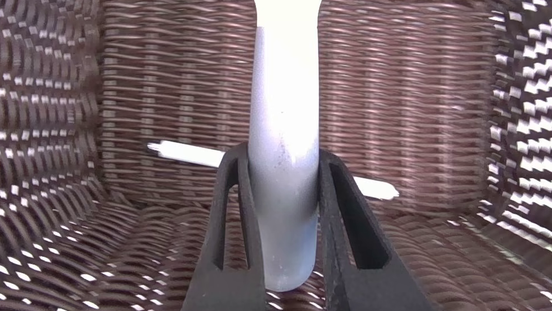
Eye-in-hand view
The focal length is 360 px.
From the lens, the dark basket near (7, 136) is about 0.14 m away.
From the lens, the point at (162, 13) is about 0.20 m away.
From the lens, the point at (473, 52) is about 0.23 m away.
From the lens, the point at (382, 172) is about 0.22 m away.
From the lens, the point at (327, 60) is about 0.22 m away.
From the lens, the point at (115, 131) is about 0.20 m away.
